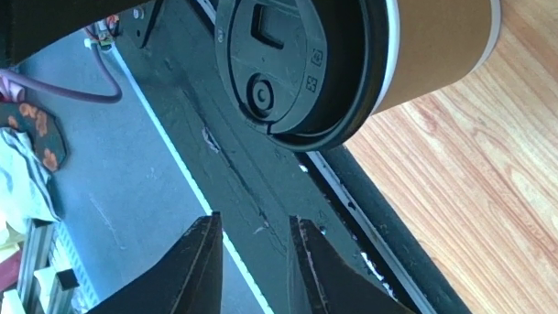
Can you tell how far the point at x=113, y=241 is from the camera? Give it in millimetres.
Around 692mm.
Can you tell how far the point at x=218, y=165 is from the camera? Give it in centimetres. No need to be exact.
Around 48cm.
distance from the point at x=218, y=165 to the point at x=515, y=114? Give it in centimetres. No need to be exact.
Around 25cm.
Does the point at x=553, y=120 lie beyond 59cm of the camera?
No.
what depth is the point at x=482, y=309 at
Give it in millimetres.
Around 315mm.
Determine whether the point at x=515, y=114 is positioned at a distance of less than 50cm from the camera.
Yes.
